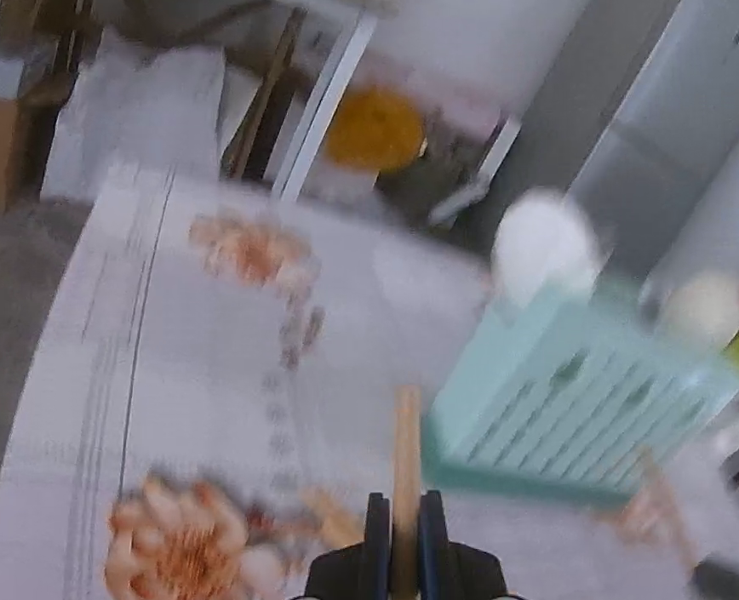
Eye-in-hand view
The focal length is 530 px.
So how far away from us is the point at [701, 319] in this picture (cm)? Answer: 26.5 centimetres.
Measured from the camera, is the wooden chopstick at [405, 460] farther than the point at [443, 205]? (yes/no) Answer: No.
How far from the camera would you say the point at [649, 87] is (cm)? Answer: 153.2 centimetres.
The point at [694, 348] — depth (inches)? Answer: 10.5 inches.
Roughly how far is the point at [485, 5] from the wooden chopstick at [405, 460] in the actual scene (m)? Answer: 2.200 metres.
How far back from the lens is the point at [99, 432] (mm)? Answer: 228 millimetres.
